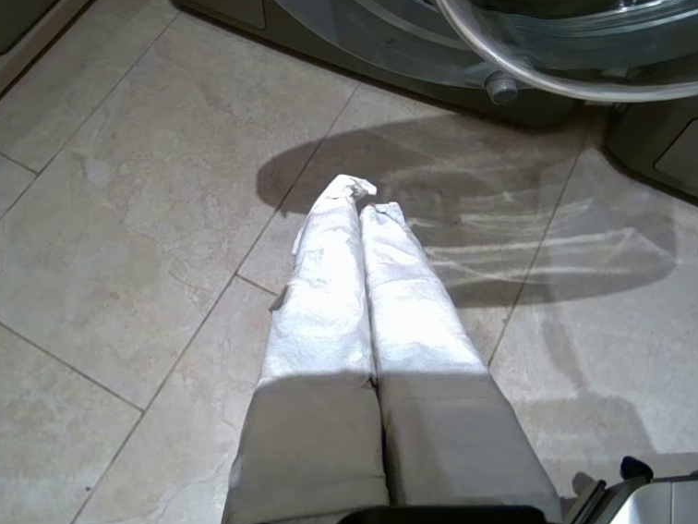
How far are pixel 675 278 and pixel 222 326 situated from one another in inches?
22.28

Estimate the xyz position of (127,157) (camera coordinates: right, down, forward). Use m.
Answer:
(-0.323, -0.152, 0.854)

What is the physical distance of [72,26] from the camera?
0.963 m

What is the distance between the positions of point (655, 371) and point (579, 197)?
240 millimetres

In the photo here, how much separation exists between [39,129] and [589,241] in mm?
794

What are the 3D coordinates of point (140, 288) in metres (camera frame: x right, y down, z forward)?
(-0.272, 0.034, 0.767)

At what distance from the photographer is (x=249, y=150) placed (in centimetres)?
86.2

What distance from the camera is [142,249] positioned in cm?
79.1

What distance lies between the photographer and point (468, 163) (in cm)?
85.4

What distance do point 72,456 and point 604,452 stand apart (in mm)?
597

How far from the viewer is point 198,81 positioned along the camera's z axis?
3.005 feet

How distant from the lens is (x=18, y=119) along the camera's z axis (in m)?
0.877

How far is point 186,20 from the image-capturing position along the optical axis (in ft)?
3.188

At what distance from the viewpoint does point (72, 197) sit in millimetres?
822

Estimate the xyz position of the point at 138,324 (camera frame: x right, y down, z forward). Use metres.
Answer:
(-0.267, 0.078, 0.746)

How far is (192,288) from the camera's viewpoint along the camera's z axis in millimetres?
770

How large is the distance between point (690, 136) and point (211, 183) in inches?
23.67

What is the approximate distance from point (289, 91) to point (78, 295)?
422 mm
